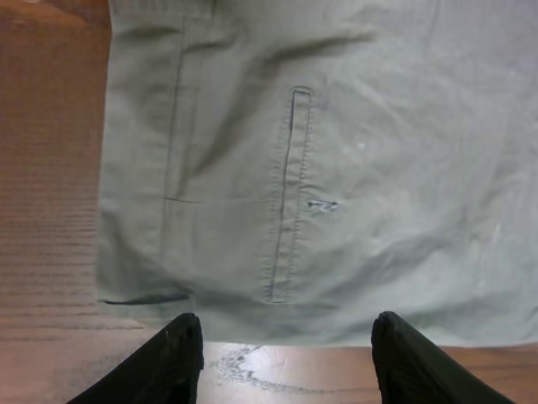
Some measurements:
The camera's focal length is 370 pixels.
* **the cloth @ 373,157 lateral offset from the fingertips:** 2.3 inches to the right
* **the cloth forward offset from the fingertips along the approach axis:** 6.5 inches
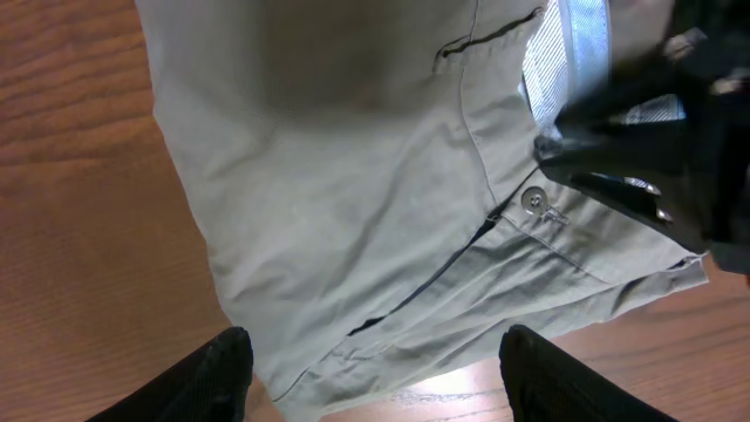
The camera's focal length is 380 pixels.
* **the cloth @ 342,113 lateral offset from the fingertips:** 0.6 inches to the left
* **the cloth forward offset from the fingertips along the approach axis:** 4.4 inches
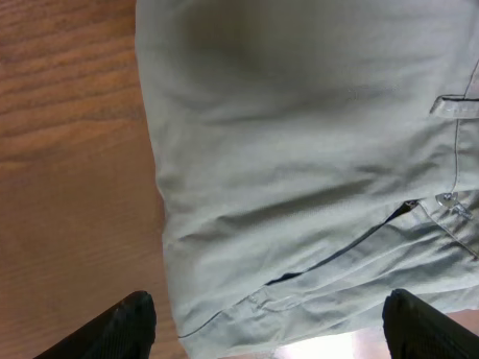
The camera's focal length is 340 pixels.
* **the cloth @ 302,89 lateral offset from the fingertips:** 0.7 inches to the right
* **the cloth @ 302,89 forward offset from the fingertips along the approach axis:** 4.3 inches
